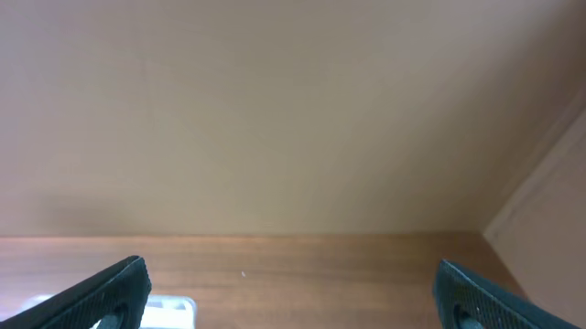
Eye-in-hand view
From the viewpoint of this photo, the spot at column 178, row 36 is 16.7 inches away.
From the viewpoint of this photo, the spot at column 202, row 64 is 17.9 inches away.
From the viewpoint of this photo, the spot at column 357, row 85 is 19.4 inches away.
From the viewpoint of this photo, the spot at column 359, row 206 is 26.9 inches away.
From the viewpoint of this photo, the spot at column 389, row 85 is 19.5 inches away.
